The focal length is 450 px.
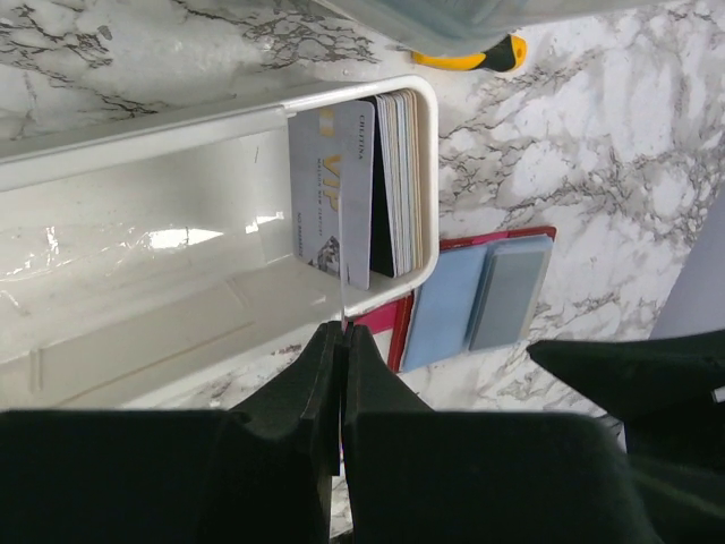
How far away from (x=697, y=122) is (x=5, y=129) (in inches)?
22.12

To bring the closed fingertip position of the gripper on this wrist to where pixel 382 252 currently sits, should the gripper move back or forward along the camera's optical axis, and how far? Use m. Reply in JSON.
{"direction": "forward", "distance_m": 0.062}

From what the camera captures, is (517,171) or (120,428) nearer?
(120,428)

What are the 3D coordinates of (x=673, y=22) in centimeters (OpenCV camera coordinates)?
(24.8, -20.6, 35.5)

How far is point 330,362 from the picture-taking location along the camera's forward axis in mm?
107

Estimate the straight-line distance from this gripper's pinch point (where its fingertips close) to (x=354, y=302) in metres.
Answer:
0.056

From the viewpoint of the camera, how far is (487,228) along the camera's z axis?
0.331 meters

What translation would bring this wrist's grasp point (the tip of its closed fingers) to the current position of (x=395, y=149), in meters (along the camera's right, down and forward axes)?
(0.019, -0.073, 0.038)

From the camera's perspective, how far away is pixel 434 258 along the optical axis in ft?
0.729

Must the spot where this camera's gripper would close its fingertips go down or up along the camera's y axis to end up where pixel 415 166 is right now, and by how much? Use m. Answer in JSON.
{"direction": "up", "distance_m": 0.068}

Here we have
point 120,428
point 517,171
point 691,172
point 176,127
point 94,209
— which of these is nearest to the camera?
point 120,428

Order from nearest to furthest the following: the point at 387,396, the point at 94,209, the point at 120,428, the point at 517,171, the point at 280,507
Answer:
the point at 120,428, the point at 280,507, the point at 387,396, the point at 94,209, the point at 517,171

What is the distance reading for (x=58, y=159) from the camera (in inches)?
4.66

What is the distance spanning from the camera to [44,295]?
0.184 metres

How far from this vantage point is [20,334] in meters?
0.185

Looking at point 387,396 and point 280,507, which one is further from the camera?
point 387,396

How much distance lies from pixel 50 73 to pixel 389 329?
231 mm

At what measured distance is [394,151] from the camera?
7.36 inches

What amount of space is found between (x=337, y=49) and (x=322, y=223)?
8.5 centimetres

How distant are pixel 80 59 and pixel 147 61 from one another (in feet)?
0.075

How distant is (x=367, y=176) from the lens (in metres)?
0.189

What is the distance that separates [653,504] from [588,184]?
0.915 feet

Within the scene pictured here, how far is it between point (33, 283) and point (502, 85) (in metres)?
0.275

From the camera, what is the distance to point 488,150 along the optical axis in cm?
29.9

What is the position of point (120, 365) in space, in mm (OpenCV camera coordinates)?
(-100, 36, 179)

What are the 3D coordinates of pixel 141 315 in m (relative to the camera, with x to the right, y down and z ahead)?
(-0.107, 0.018, 0.209)
